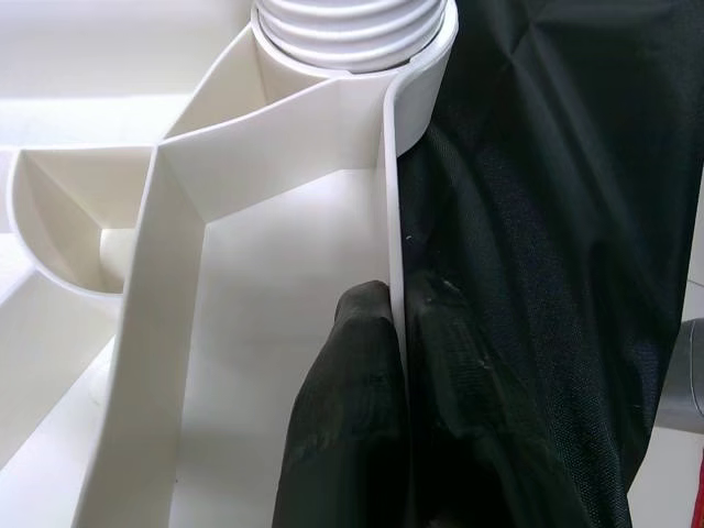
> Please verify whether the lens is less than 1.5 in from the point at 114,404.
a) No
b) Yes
a
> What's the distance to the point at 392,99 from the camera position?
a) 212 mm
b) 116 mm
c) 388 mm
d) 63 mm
b
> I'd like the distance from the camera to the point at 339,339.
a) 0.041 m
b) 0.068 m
b
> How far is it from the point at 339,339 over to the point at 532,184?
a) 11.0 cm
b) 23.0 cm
a
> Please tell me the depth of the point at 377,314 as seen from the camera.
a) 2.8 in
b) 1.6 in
a
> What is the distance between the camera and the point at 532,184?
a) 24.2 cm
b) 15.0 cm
b
